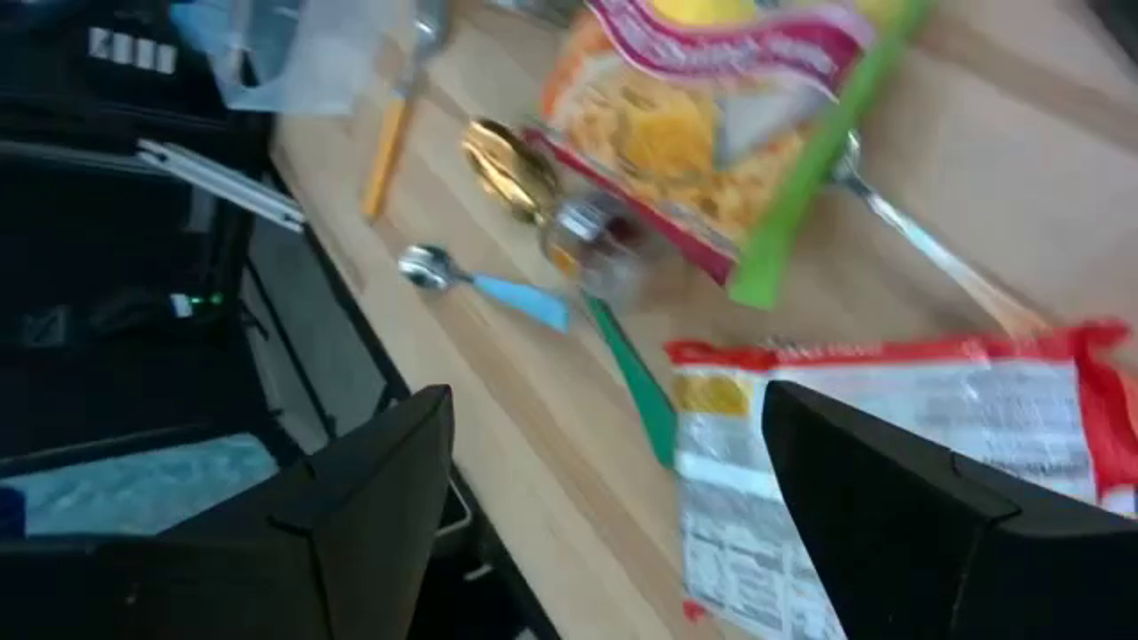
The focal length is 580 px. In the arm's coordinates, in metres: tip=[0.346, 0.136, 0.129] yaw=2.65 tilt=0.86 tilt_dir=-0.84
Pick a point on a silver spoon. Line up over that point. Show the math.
Silver spoon: at (1017, 319)
Spot straight below the gripper: (839, 355)
Offset right in the picture ≈ 0.037 m
Offset up in the picture ≈ 0.011 m
Picture right, in the arm's axes = (cos(yaw), sin(yaw)) = (cos(2.65), sin(2.65)) = (-0.882, 0.472)
Picture up, in the arm's axes = (-sin(yaw), cos(yaw)) = (-0.472, -0.882)
Move = offset right × picture right + offset up × picture up = 0.037 × (-0.882, 0.472) + 0.011 × (-0.472, -0.882) = (-0.038, 0.008) m
Target = tip + move = (0.346, 0.136) + (-0.038, 0.008) = (0.308, 0.144) m
Length of the move = √((-0.038)² + 0.008²) = 0.039 m
Lined up before moving (within 0.02 m)? 0.039 ≥ 0.02, so no
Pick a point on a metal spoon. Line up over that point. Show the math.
Metal spoon: at (429, 267)
Spot straight below the gripper: (839, 355)
Offset right in the picture ≈ -0.257 m
Offset up in the picture ≈ 0.022 m
Picture right, in the arm's axes = (cos(yaw), sin(yaw)) = (cos(2.65), sin(2.65)) = (-0.882, 0.472)
Picture up, in the arm's axes = (-sin(yaw), cos(yaw)) = (-0.472, -0.882)
Move = offset right × picture right + offset up × picture up = -0.257 × (-0.882, 0.472) + 0.022 × (-0.472, -0.882) = (0.216, -0.141) m
Target = tip + move = (0.346, 0.136) + (0.216, -0.141) = (0.562, -0.005) m
Length of the move = √(0.216² + (-0.141)²) = 0.258 m
Lined up before moving (within 0.02 m)? 0.258 ≥ 0.02, so no
